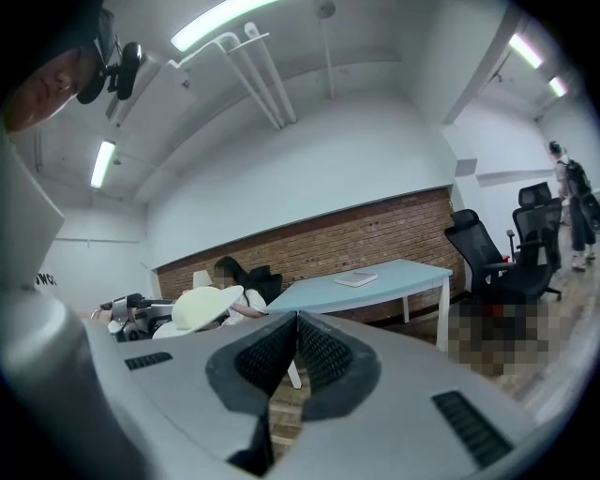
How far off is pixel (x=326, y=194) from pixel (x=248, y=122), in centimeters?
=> 169.9 centimeters
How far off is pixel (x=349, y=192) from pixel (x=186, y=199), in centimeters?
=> 255.7 centimeters
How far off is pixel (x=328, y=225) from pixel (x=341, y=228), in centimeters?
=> 15.0 centimeters
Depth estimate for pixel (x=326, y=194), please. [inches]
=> 57.1 inches
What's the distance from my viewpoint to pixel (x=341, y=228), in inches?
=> 60.5 inches
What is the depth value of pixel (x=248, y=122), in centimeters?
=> 171.3 centimeters
